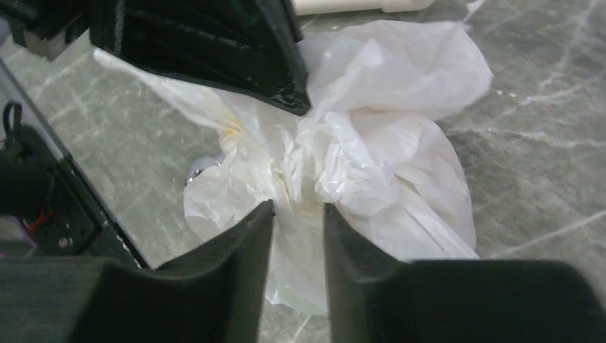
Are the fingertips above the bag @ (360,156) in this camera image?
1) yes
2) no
2)
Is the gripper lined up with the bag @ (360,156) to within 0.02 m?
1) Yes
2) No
2)
